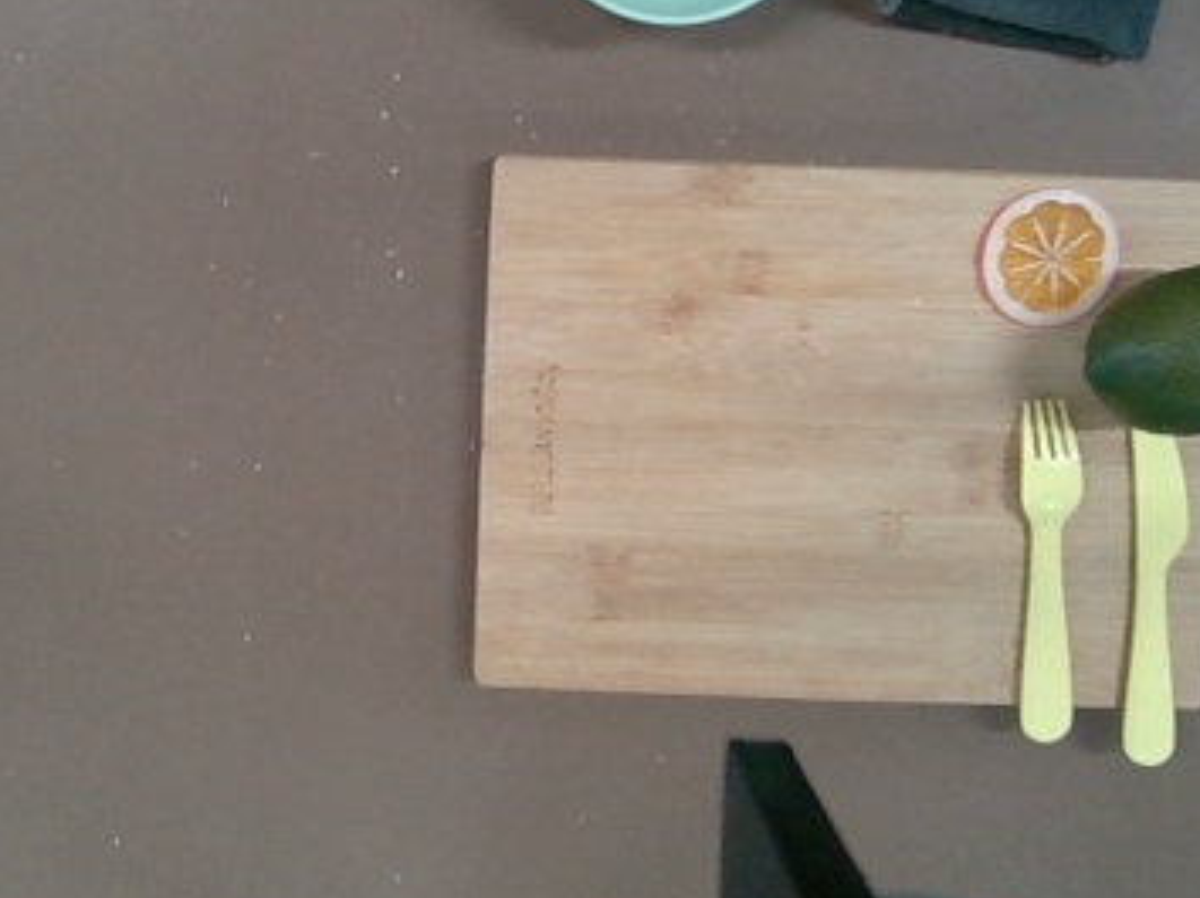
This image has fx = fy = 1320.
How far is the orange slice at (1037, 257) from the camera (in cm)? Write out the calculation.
Physical span ≈ 5.7 cm
Edges: (981, 257), (1116, 257)
Apparent span = 1116 − 981 = 135 px
Depth = focal length × physical span ÷ apparent span = 1320 × 5.7 ÷ 135 = 55.7 cm
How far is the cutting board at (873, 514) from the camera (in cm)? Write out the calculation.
Physical span ≈ 23.8 cm
Edges: (868, 701), (885, 169)
Apparent span = √((885 − 868)² + (701 − 169)²) = 532 px
Depth = focal length × physical span ÷ apparent span = 1320 × 23.8 ÷ 532 = 59.1 cm
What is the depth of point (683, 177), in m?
0.544
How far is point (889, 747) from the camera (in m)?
0.603
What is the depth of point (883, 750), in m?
0.603
